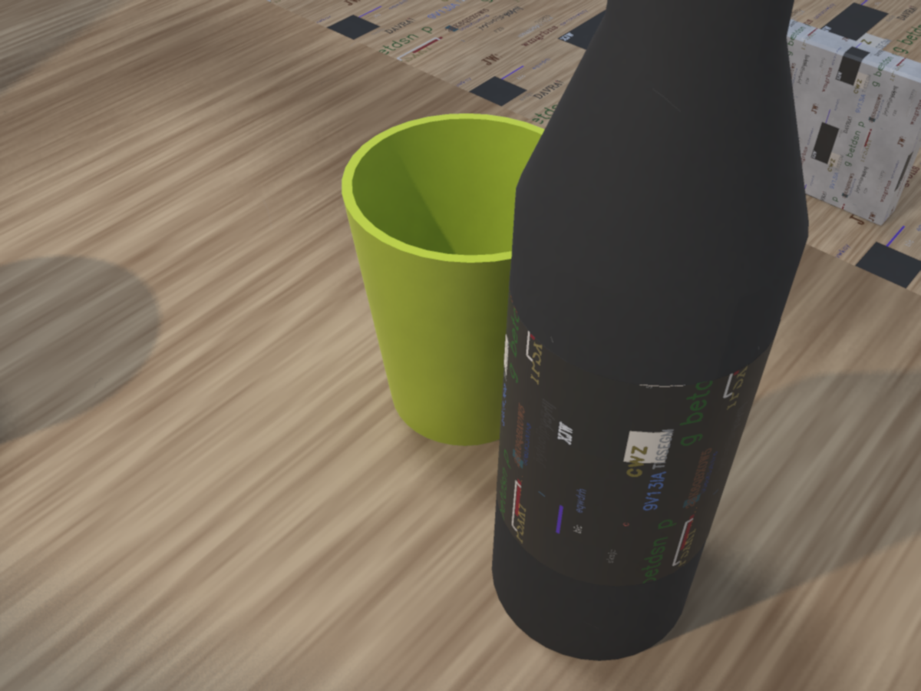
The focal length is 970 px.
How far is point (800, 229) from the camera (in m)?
0.186
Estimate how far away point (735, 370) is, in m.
0.197
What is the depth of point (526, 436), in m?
0.227
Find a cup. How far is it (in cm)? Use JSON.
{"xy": [436, 294], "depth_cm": 27.1}
